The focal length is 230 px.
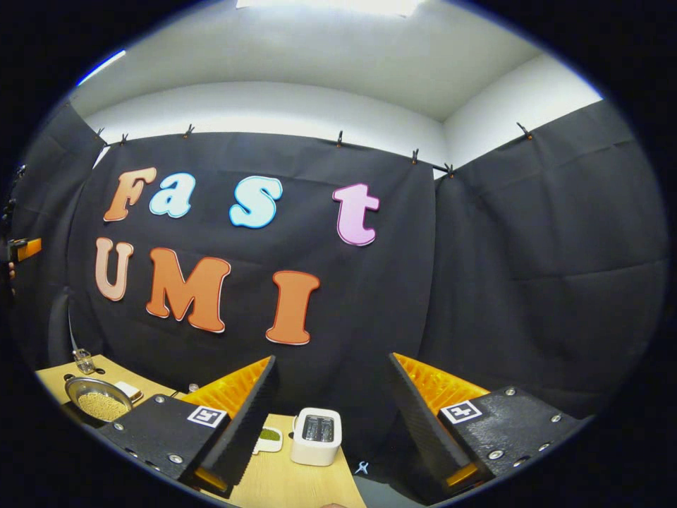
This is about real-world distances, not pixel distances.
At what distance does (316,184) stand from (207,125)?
145.3 centimetres

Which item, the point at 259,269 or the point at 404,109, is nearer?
the point at 259,269

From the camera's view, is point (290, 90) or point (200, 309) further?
point (290, 90)

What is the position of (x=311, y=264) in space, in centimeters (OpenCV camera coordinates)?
(-9.8, 4.2, 81.3)

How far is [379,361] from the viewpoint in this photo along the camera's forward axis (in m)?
0.80

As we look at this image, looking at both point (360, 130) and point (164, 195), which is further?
point (360, 130)

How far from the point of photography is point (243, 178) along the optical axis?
0.82 m

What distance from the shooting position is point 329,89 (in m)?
1.65

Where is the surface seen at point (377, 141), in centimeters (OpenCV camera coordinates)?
(33.9, -108.1, 168.3)

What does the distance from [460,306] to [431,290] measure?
15.9cm

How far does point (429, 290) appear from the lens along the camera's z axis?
86.2 cm

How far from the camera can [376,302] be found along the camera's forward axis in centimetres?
83.0

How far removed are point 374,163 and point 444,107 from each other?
183.3cm

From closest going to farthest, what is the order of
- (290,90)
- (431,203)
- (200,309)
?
(200,309), (431,203), (290,90)

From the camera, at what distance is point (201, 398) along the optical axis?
0.07m

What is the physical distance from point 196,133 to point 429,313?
4.950 feet

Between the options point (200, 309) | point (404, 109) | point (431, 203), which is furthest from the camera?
point (404, 109)

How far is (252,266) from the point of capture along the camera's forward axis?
771mm

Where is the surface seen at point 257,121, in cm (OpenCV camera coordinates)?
(-64.7, -123.9, 147.4)

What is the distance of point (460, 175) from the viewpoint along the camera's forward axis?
3.057 ft

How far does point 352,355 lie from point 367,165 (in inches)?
34.86

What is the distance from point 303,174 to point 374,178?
295mm

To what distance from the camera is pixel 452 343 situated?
0.76m
